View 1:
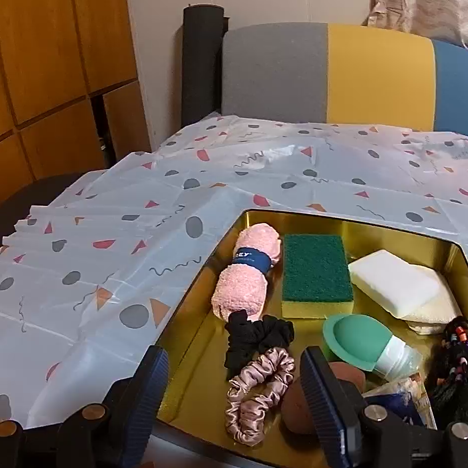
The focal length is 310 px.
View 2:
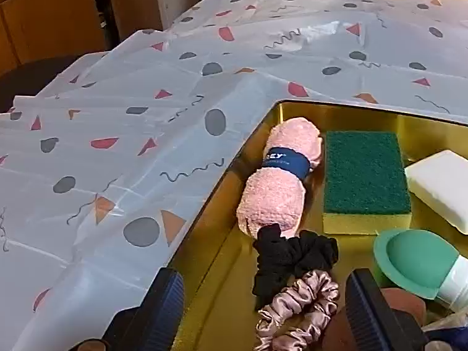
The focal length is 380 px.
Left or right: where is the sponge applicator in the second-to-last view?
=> Right
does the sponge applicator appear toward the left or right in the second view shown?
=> Right
